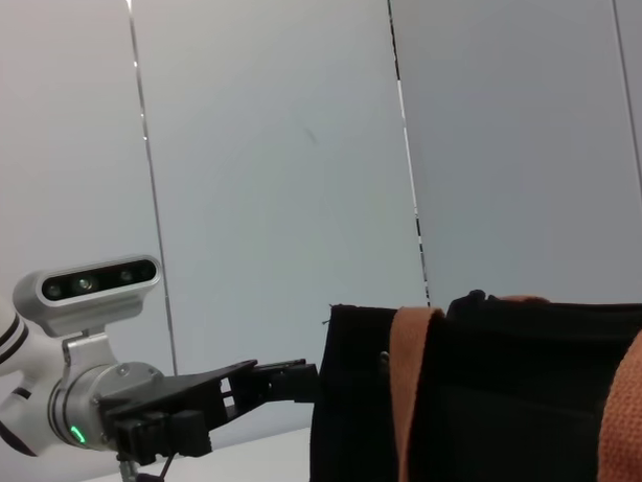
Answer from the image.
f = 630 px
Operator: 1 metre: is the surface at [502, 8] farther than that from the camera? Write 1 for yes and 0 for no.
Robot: 0
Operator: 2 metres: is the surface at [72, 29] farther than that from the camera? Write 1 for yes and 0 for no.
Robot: 0
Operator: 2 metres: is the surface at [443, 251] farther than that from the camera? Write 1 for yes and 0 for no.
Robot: 0
